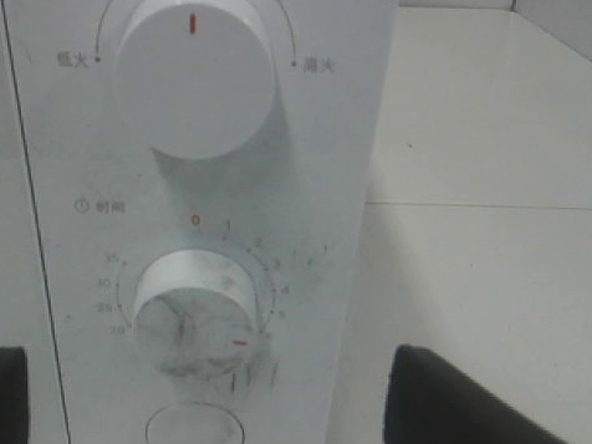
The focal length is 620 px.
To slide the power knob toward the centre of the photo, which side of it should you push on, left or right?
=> left
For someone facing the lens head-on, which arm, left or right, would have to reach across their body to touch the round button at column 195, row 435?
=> left
